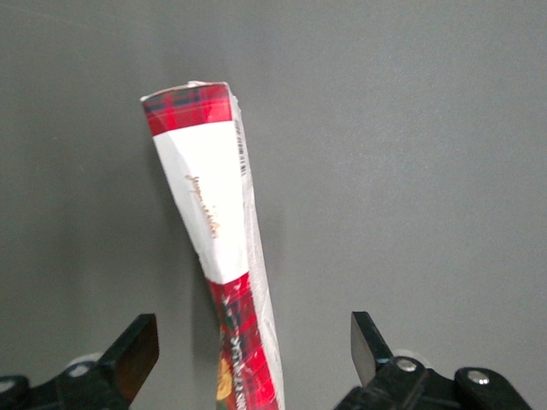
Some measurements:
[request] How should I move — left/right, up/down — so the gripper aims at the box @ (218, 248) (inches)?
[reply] 0.6 inches left / 1.4 inches up
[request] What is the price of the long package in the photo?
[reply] The price of the package cannot be determined from the photo.
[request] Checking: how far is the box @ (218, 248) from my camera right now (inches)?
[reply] approx. 6.2 inches
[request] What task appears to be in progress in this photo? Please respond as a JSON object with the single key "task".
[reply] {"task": "possibly approaching a long package with a gripper in order to pick it up"}
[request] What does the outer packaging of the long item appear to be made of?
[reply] It appears to be made of thin printed cardboard or paper.
